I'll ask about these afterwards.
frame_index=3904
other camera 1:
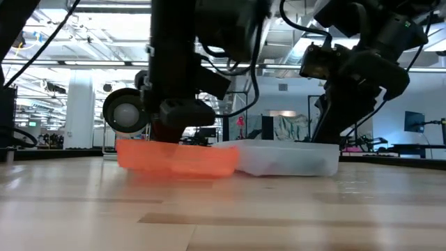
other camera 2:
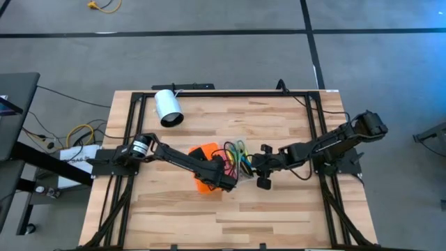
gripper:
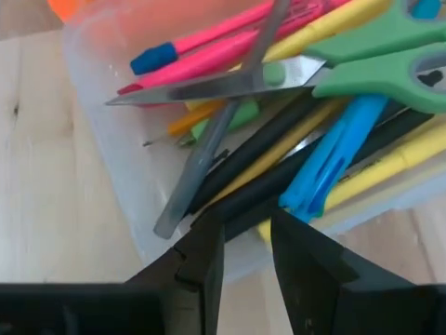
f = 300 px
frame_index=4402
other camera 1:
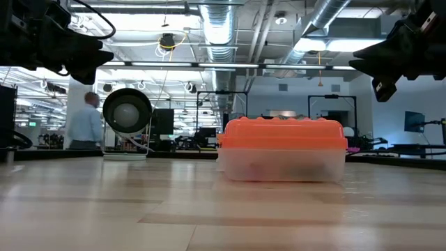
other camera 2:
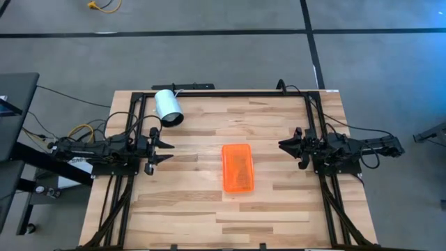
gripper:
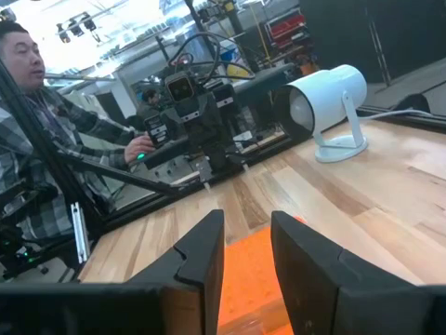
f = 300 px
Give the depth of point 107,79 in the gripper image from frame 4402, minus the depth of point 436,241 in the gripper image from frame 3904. 3.907 meters.
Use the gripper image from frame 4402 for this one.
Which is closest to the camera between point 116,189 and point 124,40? Point 116,189.
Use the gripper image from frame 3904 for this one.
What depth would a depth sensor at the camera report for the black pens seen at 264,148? 0.137 meters.
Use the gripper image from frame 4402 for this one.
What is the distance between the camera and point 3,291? 0.035 meters.
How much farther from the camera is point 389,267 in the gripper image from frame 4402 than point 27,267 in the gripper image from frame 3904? 0.155 meters.
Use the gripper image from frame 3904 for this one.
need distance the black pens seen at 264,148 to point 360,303 0.091 meters.
